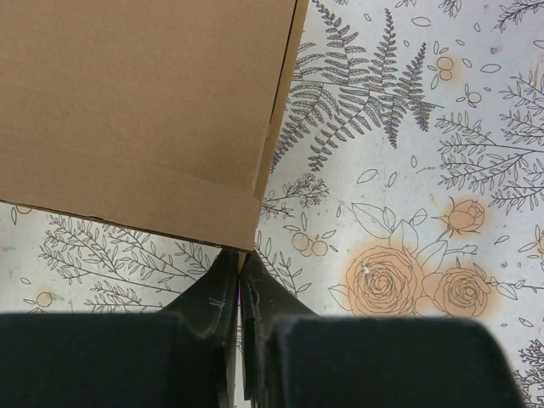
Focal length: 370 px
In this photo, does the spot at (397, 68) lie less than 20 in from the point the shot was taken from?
Yes.
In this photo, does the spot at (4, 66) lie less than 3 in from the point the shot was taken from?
No.
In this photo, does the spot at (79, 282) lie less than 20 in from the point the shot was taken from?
Yes.
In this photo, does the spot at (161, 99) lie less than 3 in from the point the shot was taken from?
No.
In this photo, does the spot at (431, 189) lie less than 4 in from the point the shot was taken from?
No.
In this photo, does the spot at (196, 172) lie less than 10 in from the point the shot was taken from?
Yes.
